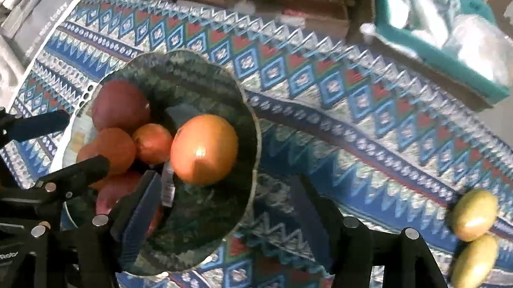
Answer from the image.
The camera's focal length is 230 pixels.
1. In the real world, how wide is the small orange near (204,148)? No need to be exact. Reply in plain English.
About 59 millimetres.
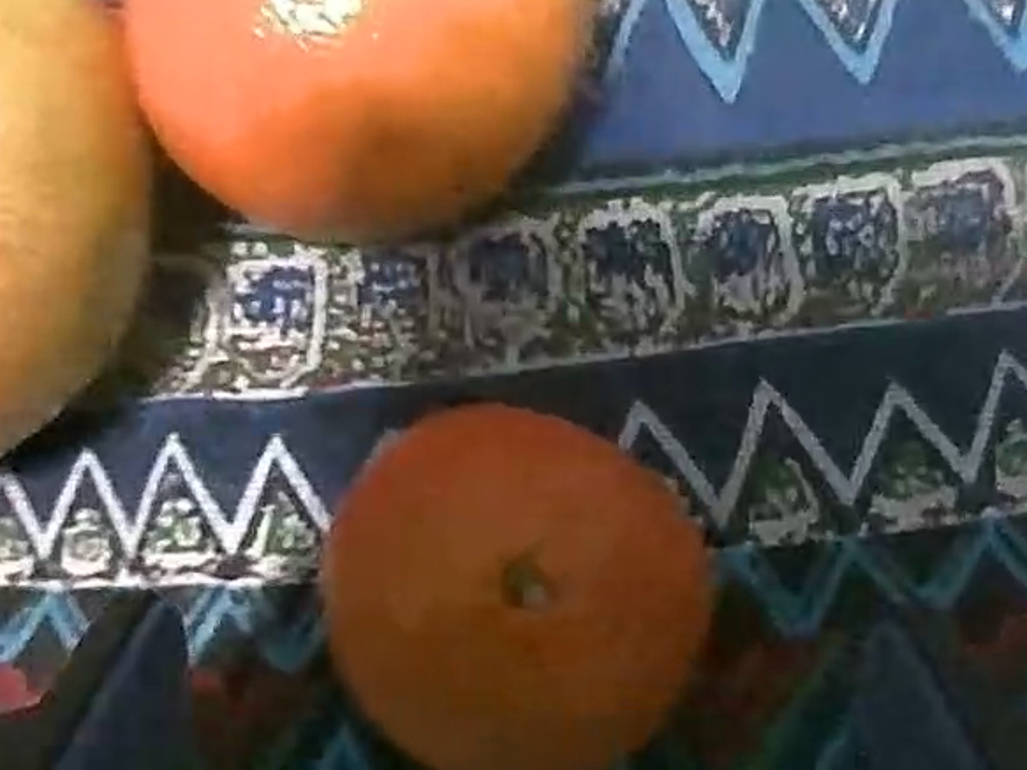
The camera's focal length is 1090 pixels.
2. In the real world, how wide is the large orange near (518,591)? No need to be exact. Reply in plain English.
About 45 millimetres.
